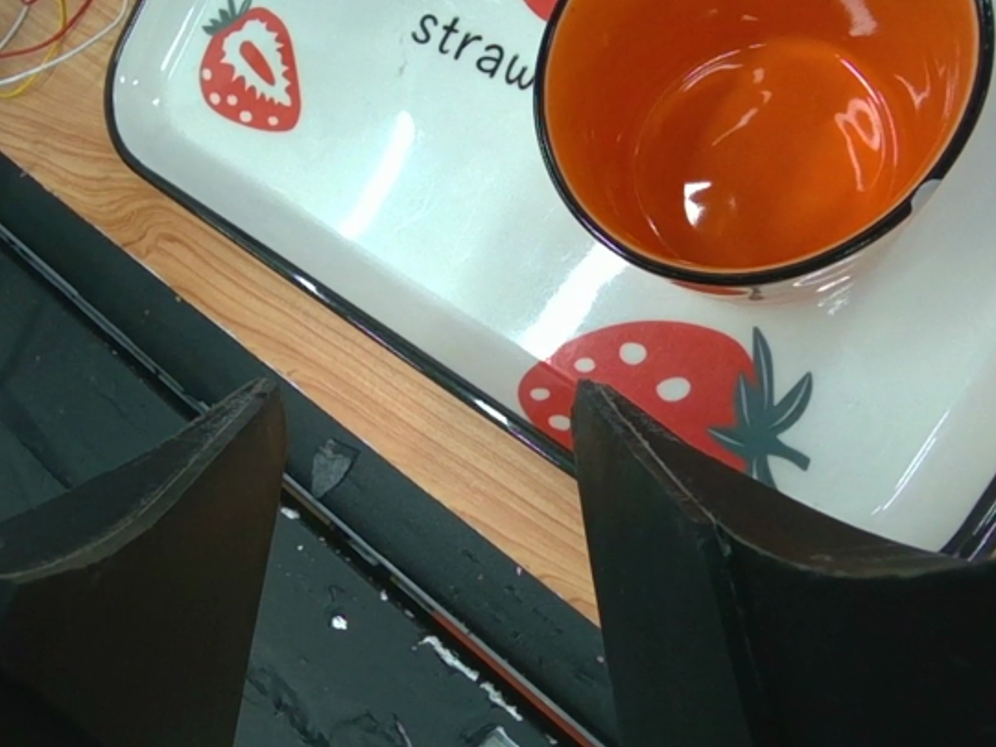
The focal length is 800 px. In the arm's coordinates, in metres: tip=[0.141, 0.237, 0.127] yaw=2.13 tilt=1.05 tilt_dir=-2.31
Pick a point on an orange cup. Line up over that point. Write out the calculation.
Orange cup: at (758, 72)
Spot straight below the gripper: (585, 400)
Offset right in the picture ~ 0.057 m
Offset up in the picture ~ 0.097 m
Picture right, in the arm's axes = (cos(yaw), sin(yaw)) = (cos(2.13), sin(2.13)) = (-0.531, 0.848)
Picture up, in the arm's axes = (-sin(yaw), cos(yaw)) = (-0.848, -0.531)
Move = offset right * picture right + offset up * picture up = 0.057 * (-0.531, 0.848) + 0.097 * (-0.848, -0.531) = (-0.113, -0.003) m
New position = tip + move = (0.141, 0.237) + (-0.113, -0.003) = (0.028, 0.234) m
Distance to move = sqrt((-0.113)**2 + (-0.003)**2) = 0.113 m
Lined up before moving (within 0.02 m)? 0.113 >= 0.02, so no
